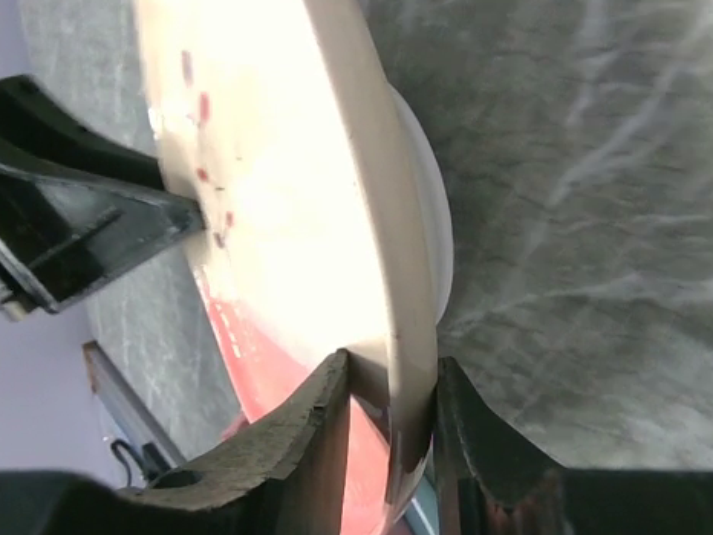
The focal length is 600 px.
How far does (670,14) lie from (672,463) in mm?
117

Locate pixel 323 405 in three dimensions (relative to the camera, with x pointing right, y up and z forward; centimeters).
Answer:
(-0.6, -2.4, 10.6)

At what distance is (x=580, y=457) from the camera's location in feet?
0.60

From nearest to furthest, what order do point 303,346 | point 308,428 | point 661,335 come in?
point 308,428 < point 661,335 < point 303,346

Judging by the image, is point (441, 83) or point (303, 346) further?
point (303, 346)

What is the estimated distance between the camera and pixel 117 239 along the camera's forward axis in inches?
11.16

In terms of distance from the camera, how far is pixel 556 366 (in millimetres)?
183

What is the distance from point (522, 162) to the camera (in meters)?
0.17

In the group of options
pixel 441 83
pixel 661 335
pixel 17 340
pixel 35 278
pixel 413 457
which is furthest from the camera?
pixel 17 340

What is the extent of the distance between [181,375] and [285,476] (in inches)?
17.93

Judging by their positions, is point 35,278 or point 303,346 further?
point 35,278

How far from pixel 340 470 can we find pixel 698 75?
11.7cm

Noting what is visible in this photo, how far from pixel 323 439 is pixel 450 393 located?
0.03 m

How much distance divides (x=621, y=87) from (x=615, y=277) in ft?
0.16

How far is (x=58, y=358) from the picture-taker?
772mm

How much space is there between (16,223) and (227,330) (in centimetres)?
10.2

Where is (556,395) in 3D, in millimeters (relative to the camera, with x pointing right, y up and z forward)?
(64, -41, 186)

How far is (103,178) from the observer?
0.28m

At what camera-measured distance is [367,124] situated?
0.11m

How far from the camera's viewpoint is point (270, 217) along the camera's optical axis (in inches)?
8.26

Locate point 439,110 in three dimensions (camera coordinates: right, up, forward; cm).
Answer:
(2.7, 5.1, 19.5)

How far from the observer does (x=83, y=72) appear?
19.13 inches

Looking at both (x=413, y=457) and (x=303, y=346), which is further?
(x=303, y=346)
